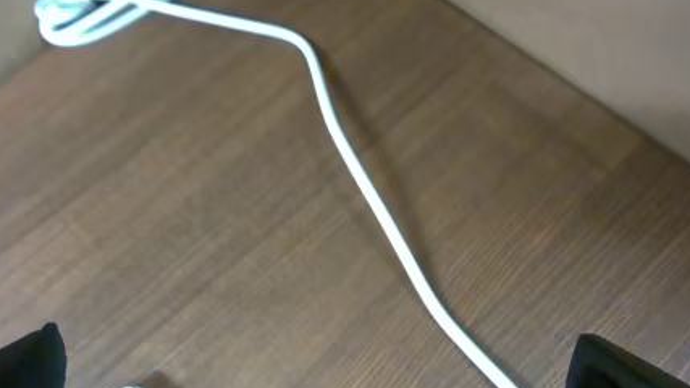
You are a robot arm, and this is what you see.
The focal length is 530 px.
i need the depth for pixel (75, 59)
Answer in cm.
40.6 cm

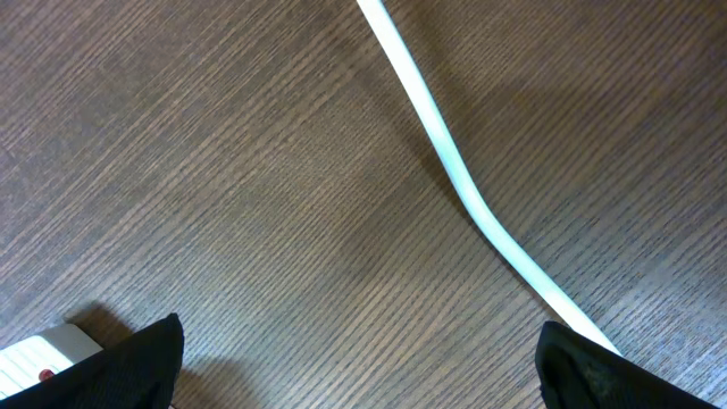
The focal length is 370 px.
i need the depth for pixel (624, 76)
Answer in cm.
15.7 cm

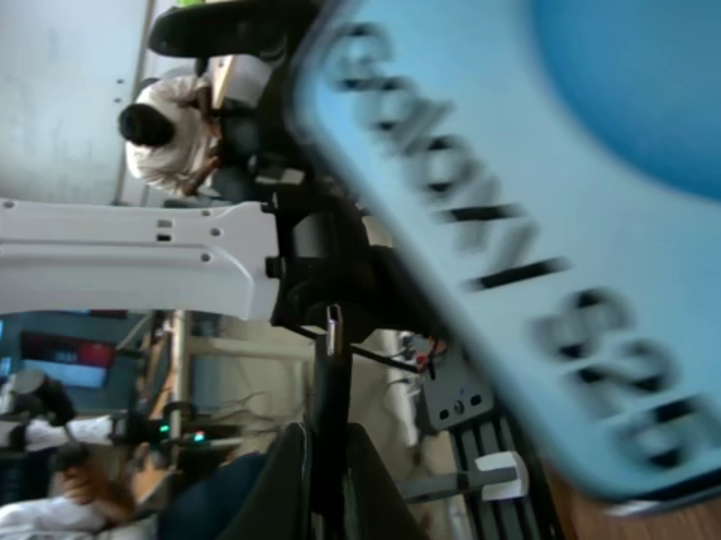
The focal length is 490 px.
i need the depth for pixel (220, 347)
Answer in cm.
156.0 cm

